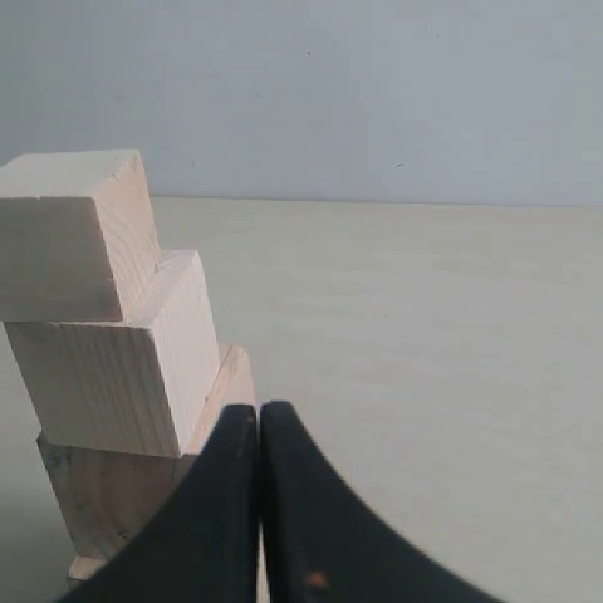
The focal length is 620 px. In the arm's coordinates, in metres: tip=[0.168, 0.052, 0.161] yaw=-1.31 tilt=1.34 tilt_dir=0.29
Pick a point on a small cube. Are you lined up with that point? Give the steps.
Small cube: at (112, 386)
Spot straight below the gripper: below the image
Offset right in the image ≈ -0.044 m
Offset up in the image ≈ 0.055 m
Image right, in the arm's axes = (cos(yaw), sin(yaw)) = (cos(-1.31), sin(-1.31)) = (0.258, -0.966)
Image up, in the arm's axes = (-sin(yaw), cos(yaw)) = (0.966, 0.258)
Move = offset right · image right + offset up · image up = -0.044 · (0.258, -0.966) + 0.055 · (0.966, 0.258) = (0.042, 0.057) m
Goal = tip + move = (0.168, 0.052) + (0.042, 0.057) = (0.210, 0.109) m
Length of the move = √(0.042² + 0.057²) = 0.071 m
Lined up (within 0.02 m)? 0.071 ≥ 0.02, so no
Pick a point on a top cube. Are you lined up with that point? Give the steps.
Top cube: at (58, 225)
Spot straight below the gripper: below the image
Offset right in the image ≈ -0.049 m
Offset up in the image ≈ 0.062 m
Image right, in the arm's axes = (cos(yaw), sin(yaw)) = (cos(-1.31), sin(-1.31)) = (0.258, -0.966)
Image up, in the arm's axes = (-sin(yaw), cos(yaw)) = (0.966, 0.258)
Move = offset right · image right + offset up · image up = -0.049 · (0.258, -0.966) + 0.062 · (0.966, 0.258) = (0.047, 0.063) m
Goal = tip + move = (0.168, 0.052) + (0.047, 0.063) = (0.215, 0.115) m
Length of the move = √(0.047² + 0.063²) = 0.079 m
Lined up (within 0.02 m)? 0.079 ≥ 0.02, so no
